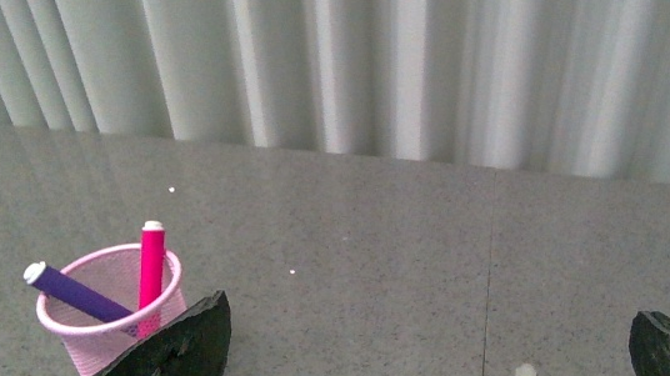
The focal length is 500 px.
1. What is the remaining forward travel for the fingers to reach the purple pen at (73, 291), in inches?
6.5
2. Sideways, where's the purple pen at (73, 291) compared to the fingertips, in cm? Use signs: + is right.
-20.9
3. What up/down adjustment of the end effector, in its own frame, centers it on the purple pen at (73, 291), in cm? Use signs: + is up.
-13.1
